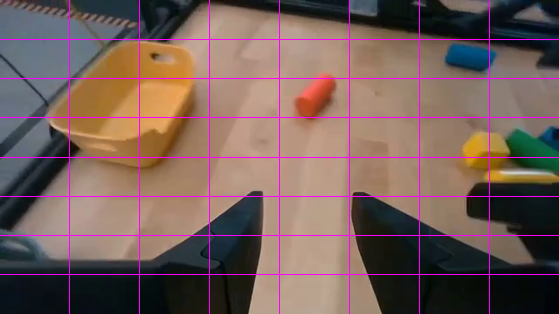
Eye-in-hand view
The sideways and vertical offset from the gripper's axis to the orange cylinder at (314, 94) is 3.0 cm to the right and 1.2 cm up.
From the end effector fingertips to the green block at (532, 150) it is 34.2 cm.
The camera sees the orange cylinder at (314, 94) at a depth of 35.1 cm.
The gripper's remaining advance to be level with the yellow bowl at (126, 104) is 26.3 cm.
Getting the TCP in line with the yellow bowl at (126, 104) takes 20.8 cm to the left and 0.0 cm up.
